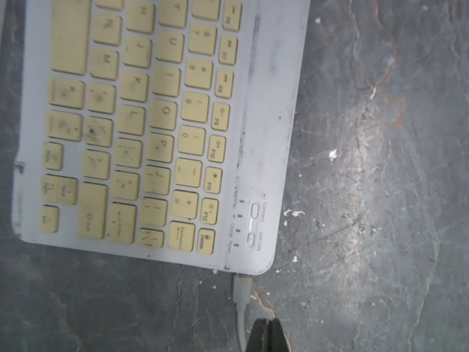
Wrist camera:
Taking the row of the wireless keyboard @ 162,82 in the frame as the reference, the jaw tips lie below it.
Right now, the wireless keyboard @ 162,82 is 12.7 cm from the gripper tips.
